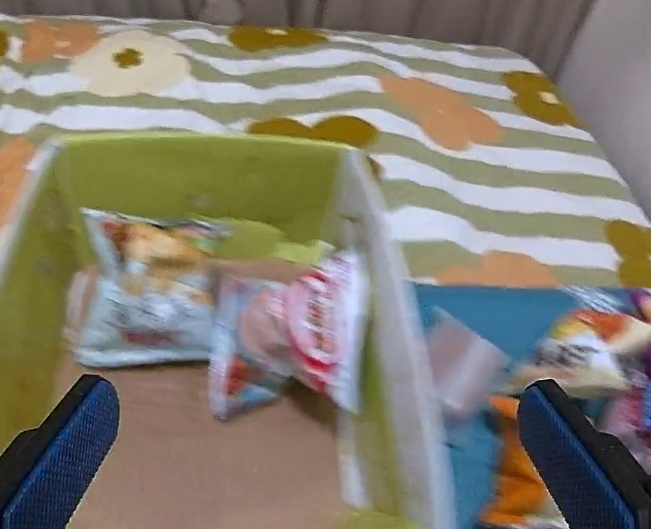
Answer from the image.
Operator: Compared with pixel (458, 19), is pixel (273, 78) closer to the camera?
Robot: yes
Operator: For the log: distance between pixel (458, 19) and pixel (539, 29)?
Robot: about 29.4 centimeters
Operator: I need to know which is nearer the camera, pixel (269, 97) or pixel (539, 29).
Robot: pixel (269, 97)
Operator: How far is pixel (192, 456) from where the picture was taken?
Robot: about 32.8 centimeters
